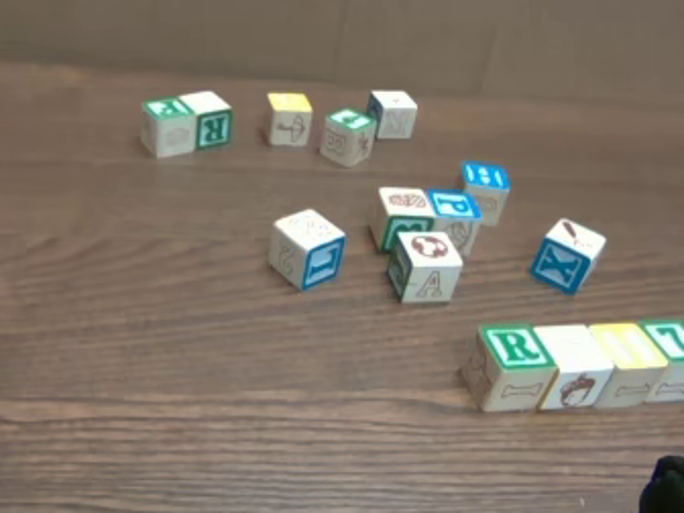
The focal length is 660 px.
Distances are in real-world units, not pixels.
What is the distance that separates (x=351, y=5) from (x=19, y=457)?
46.9 cm

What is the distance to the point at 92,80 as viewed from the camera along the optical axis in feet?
1.780

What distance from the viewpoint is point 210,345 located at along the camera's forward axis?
32.9cm

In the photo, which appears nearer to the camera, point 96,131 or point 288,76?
point 96,131

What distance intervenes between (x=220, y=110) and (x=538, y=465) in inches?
12.34

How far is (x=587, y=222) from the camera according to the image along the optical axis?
493 millimetres

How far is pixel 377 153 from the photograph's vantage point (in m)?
0.525

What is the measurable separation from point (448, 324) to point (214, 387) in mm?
139

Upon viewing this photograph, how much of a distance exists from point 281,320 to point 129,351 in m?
0.081

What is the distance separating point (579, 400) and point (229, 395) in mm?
173

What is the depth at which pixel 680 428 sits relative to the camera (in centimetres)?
34.5

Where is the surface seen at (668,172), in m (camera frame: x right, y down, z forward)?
(0.278, -0.072, 0.588)

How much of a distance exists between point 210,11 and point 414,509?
1.501 ft

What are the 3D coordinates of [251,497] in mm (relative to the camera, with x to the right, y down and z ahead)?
(-37, 98, 266)

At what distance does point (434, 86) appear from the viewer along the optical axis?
65.0 centimetres

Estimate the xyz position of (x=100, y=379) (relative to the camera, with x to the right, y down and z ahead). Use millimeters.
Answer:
(-112, 57, 298)

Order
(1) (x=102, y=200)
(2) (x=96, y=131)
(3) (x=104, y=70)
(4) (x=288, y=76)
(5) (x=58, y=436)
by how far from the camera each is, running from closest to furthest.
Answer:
(5) (x=58, y=436), (1) (x=102, y=200), (2) (x=96, y=131), (3) (x=104, y=70), (4) (x=288, y=76)

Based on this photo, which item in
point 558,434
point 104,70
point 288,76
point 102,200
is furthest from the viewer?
point 288,76

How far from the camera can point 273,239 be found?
37.5 cm

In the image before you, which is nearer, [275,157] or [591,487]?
[591,487]

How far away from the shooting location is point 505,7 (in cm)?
61.5

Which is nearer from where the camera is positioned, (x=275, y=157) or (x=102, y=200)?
(x=102, y=200)

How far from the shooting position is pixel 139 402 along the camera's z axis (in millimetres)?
292
